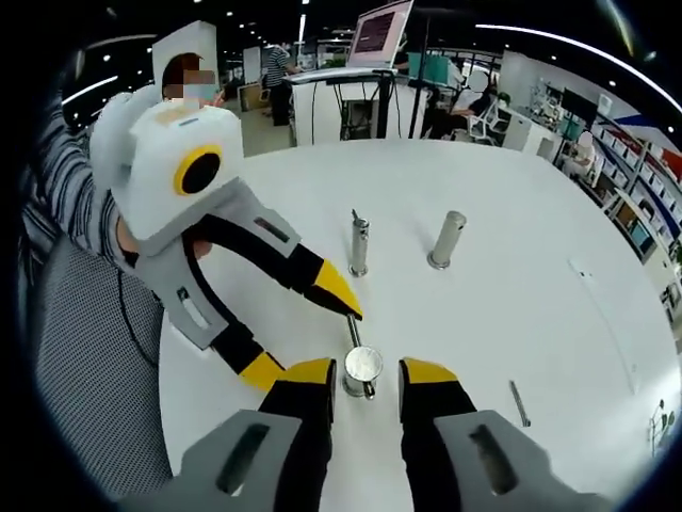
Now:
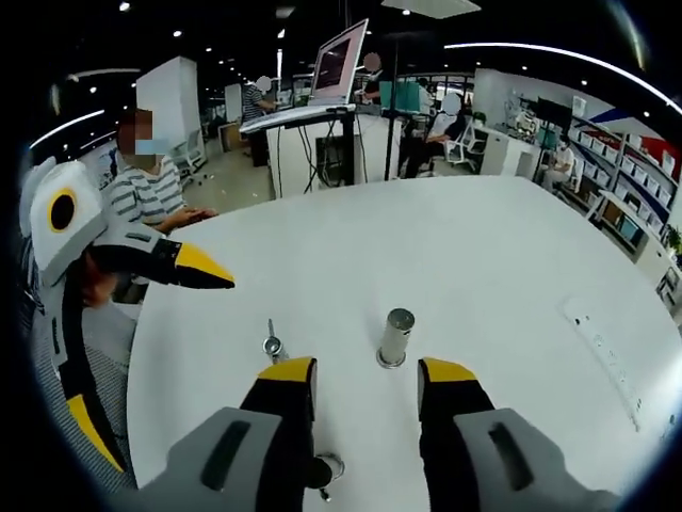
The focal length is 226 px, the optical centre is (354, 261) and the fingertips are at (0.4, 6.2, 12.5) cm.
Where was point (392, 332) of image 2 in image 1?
[448, 227]
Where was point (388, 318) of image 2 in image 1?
[446, 216]
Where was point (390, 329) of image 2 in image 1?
[447, 225]
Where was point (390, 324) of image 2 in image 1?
[447, 220]
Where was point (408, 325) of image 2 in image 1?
[462, 221]
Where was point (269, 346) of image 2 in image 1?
[358, 223]
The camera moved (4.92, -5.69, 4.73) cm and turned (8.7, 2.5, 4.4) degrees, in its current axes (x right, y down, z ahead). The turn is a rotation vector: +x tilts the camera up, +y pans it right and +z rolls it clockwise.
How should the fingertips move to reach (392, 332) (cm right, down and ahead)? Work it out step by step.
In image 1: (448, 227)
Lens distortion: too large to triangulate
Depth ~ 15.2 cm
Right of the camera ~ 2.7 cm
Down from the camera ~ 5.0 cm
Offset = (right, down, depth) - fingertips = (2.7, 5.0, 15.2) - (0.4, 6.2, 12.5) = (2.3, -1.2, 2.7) cm
If I closed now, would that point be between the fingertips? no
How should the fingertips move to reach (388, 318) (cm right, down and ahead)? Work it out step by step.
In image 1: (446, 216)
Lens distortion: too large to triangulate
Depth ~ 15.2 cm
Right of the camera ~ 2.4 cm
Down from the camera ~ 4.0 cm
Offset = (right, down, depth) - fingertips = (2.4, 4.0, 15.2) - (0.4, 6.2, 12.5) = (2.0, -2.2, 2.7) cm
If I closed now, would that point be between the fingertips? no
